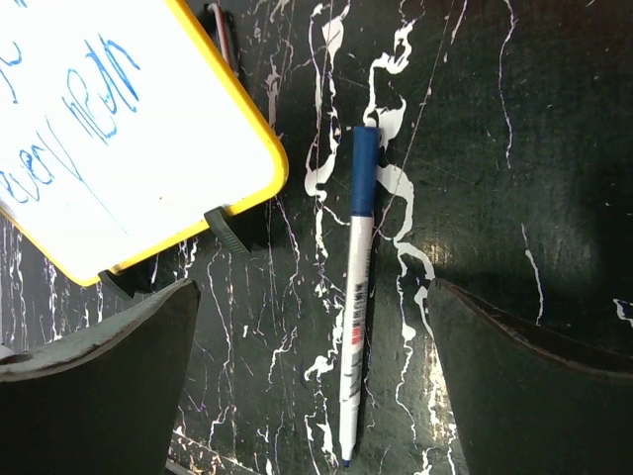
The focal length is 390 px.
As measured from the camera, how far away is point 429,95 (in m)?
0.169

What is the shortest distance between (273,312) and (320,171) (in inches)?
3.46

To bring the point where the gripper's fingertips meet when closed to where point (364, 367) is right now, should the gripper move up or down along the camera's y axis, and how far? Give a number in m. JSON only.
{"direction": "down", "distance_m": 0.043}

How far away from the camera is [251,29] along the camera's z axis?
0.241 metres

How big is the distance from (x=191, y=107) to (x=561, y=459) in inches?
7.34

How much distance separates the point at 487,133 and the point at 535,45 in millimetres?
35

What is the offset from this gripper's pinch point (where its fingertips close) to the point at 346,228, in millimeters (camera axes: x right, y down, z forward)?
(15, -26, 49)

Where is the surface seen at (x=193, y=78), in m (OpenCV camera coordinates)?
(-0.058, -0.074, 0.174)

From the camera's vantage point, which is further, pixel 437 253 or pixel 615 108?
pixel 437 253

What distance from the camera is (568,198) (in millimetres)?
137

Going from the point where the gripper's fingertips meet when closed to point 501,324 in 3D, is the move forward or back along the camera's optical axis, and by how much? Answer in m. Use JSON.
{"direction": "back", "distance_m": 0.053}

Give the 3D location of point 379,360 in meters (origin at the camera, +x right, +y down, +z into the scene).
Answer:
(0.028, 0.057, 0.187)

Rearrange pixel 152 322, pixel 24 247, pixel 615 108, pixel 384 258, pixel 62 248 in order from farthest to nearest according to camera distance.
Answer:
pixel 24 247 → pixel 62 248 → pixel 384 258 → pixel 615 108 → pixel 152 322

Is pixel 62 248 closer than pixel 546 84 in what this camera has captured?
No

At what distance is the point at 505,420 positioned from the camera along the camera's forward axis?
8.7 cm

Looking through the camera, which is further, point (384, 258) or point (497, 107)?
point (384, 258)

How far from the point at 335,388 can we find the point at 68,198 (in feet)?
0.755

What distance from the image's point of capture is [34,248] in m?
0.518

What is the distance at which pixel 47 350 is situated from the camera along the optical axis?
3.31 inches

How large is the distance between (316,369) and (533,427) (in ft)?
0.479

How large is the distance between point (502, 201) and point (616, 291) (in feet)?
0.159

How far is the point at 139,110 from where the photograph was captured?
19.9 centimetres

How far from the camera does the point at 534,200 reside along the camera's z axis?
144mm

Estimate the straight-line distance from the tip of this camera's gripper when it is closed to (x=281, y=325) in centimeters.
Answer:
8.7

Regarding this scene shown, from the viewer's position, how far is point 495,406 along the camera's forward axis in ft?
0.303

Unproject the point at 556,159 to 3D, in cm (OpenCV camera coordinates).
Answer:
(8.6, -3.0, 13.9)

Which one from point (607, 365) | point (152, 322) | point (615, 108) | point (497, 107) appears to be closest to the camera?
point (607, 365)
